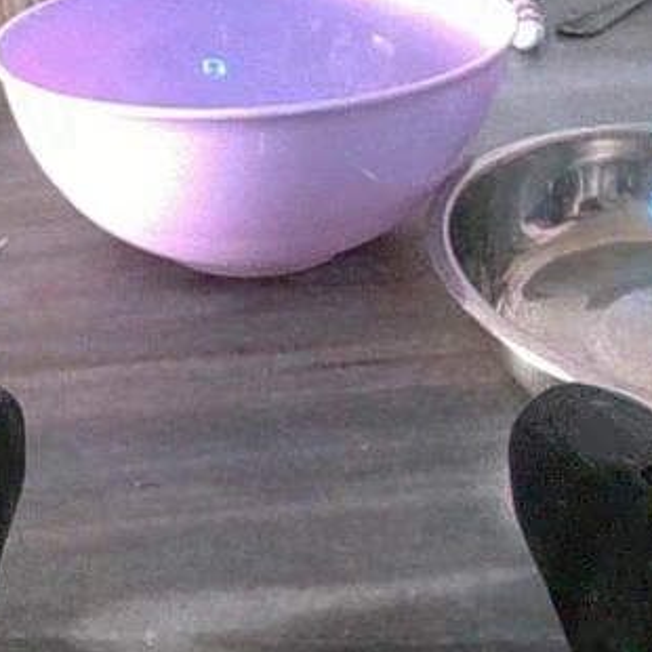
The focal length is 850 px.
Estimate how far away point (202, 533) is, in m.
0.167
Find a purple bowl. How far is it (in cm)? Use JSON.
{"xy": [245, 116], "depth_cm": 17.3}
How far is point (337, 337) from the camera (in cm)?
21.5
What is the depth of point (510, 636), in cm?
14.7
